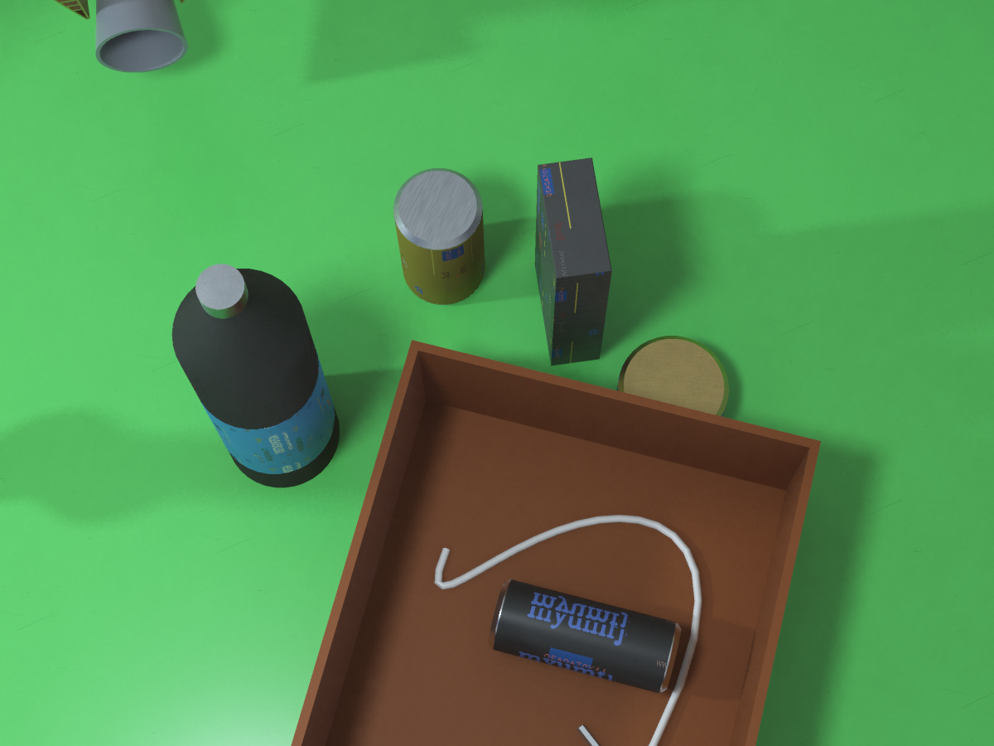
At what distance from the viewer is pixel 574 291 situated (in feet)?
4.060

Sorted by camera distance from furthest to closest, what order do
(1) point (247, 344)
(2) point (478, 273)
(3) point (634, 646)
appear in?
(2) point (478, 273), (3) point (634, 646), (1) point (247, 344)

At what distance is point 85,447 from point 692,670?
0.497 metres

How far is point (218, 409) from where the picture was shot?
1181mm

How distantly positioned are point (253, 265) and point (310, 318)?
2.58 inches

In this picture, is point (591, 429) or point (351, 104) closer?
point (591, 429)

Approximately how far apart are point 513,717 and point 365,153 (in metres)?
0.475

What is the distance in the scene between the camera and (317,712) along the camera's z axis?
121.1cm

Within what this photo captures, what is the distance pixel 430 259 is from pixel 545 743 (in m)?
0.367

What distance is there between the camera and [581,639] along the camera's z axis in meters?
1.261

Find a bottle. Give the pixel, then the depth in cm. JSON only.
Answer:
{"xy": [258, 374], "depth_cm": 112.7}

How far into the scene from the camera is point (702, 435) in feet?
4.184

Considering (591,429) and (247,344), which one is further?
(591,429)

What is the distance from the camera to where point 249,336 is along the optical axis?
110.6cm

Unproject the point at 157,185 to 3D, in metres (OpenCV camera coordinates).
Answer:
(-0.278, -0.154, 1.439)

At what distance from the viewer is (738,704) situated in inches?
51.04

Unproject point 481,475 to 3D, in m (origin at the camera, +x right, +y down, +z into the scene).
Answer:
(-0.012, 0.079, 1.354)

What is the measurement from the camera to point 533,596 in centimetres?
127.4
